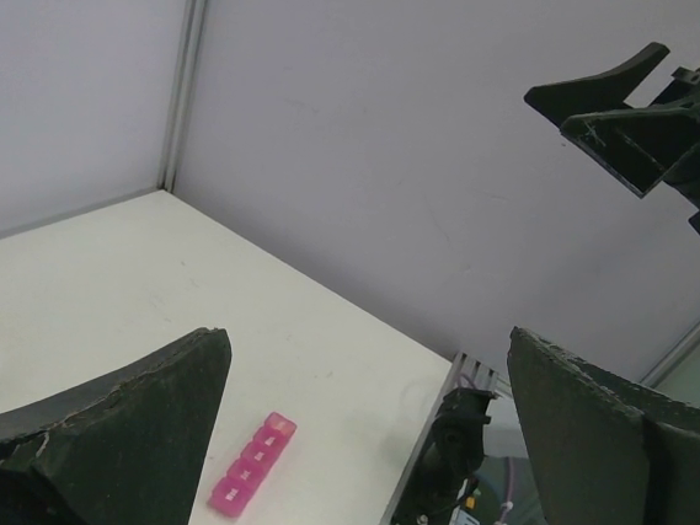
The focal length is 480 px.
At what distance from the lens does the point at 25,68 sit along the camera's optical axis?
696 mm

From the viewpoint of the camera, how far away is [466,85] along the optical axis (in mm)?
759

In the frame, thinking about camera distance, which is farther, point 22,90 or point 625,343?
point 625,343

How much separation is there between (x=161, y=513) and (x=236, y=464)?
0.499 m

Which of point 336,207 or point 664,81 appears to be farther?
point 336,207

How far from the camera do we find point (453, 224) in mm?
846

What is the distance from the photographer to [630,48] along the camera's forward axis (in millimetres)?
657

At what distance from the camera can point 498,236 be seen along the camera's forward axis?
2.693ft

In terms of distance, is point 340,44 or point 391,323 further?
point 391,323

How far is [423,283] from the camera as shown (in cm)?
90.8

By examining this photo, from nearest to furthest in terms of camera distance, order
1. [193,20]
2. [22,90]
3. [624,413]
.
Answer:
[624,413]
[22,90]
[193,20]

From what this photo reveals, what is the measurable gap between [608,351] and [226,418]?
0.637 m

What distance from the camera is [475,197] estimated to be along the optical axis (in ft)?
2.673

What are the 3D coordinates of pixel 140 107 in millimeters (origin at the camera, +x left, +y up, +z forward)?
(388, 288, 912)

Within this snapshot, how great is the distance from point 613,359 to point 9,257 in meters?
0.985

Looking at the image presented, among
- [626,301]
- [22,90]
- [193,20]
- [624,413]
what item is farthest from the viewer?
[193,20]

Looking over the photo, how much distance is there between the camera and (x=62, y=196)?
2.805 feet

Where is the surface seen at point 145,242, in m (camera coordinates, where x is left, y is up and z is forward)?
(0.361, 0.035, 0.865)

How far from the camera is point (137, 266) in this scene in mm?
809

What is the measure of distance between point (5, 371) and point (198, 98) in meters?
0.605

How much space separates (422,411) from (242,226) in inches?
21.04

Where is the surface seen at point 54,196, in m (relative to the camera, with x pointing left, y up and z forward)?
(0.506, 0.114, 0.840)

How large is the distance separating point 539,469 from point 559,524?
0.048 ft
